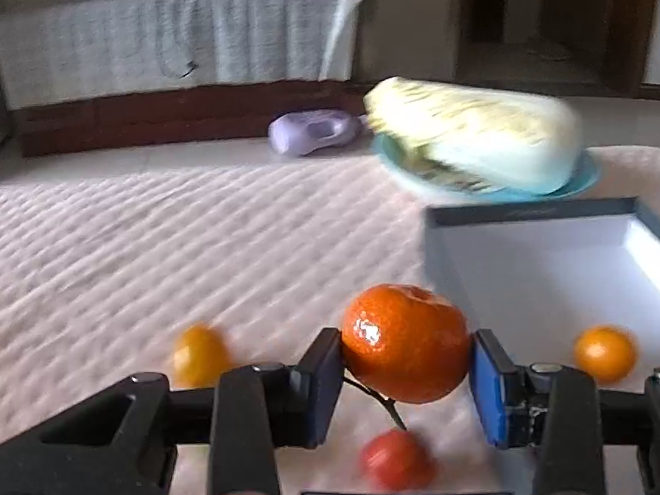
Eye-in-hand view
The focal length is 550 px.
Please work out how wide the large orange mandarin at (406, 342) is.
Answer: 3 centimetres
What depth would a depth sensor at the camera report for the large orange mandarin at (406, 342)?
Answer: 14 centimetres
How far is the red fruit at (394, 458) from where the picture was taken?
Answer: 21 centimetres
